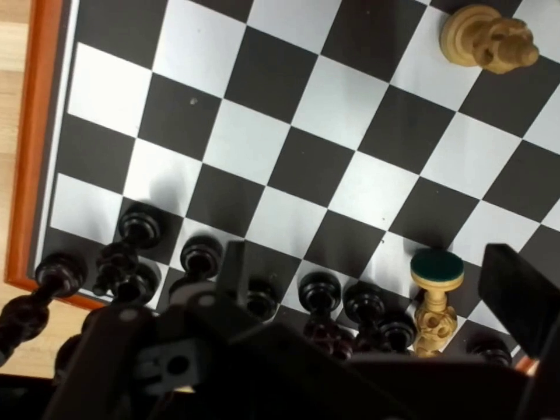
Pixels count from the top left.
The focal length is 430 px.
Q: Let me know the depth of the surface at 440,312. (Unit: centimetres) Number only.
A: 26
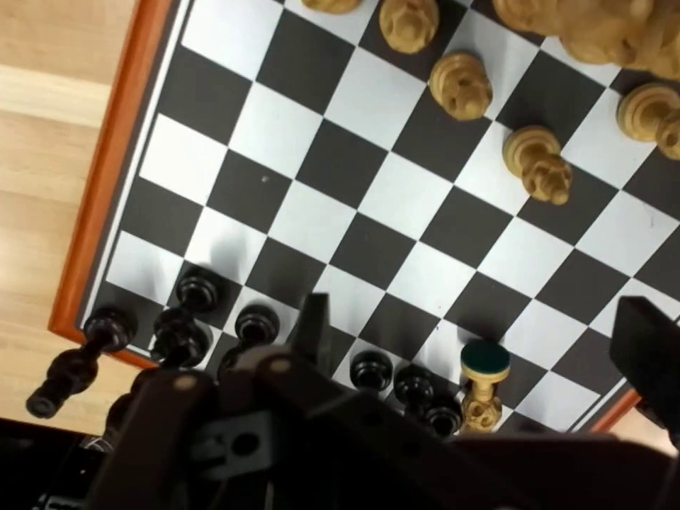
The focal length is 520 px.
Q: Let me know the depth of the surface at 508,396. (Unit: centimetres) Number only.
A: 34
